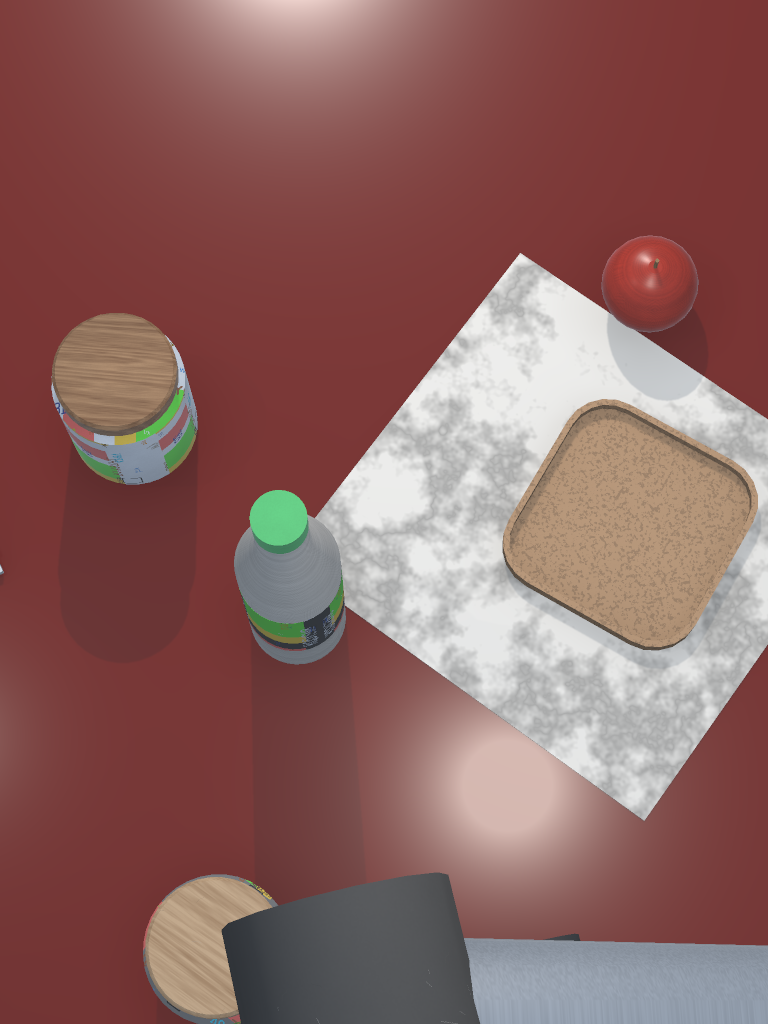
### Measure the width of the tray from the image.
13.3 centimeters

